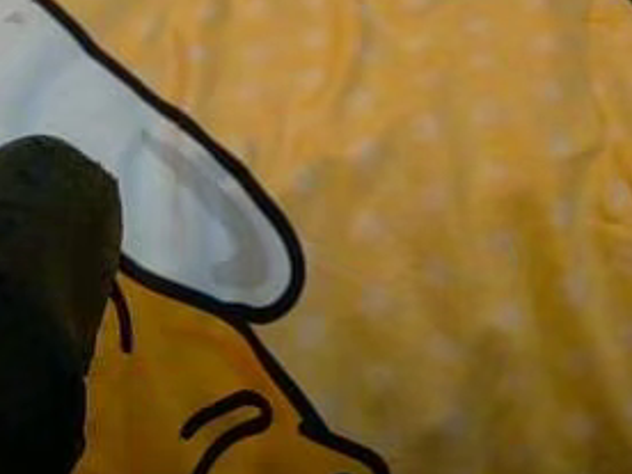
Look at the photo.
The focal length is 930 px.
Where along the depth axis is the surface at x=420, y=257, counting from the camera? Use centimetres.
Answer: The surface at x=420, y=257 sits about 31.3 centimeters away.
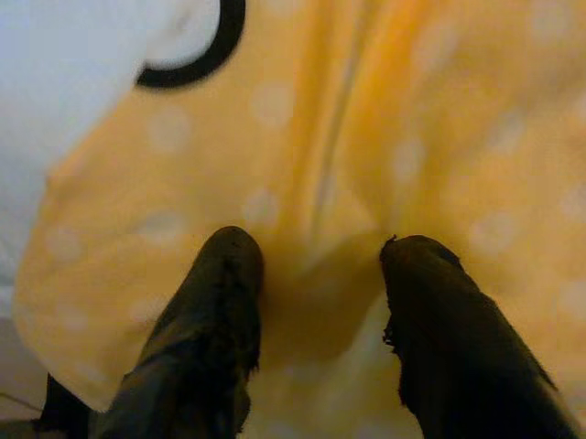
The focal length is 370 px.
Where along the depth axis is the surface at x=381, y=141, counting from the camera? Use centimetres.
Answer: The surface at x=381, y=141 sits about 9.4 centimeters away.
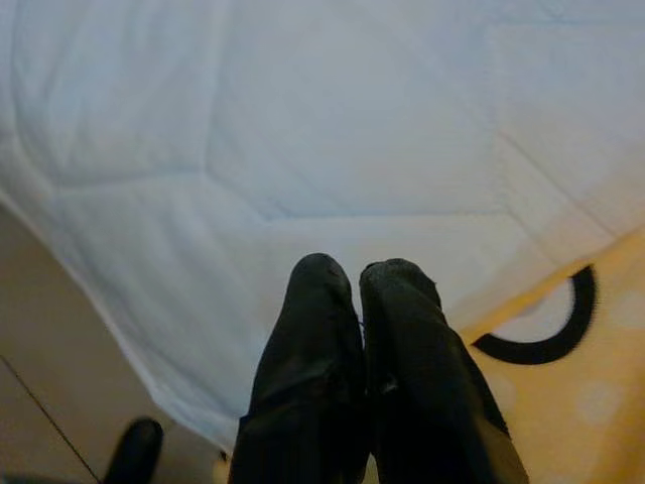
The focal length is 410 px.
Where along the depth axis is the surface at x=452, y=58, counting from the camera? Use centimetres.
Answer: The surface at x=452, y=58 sits about 15.4 centimeters away.
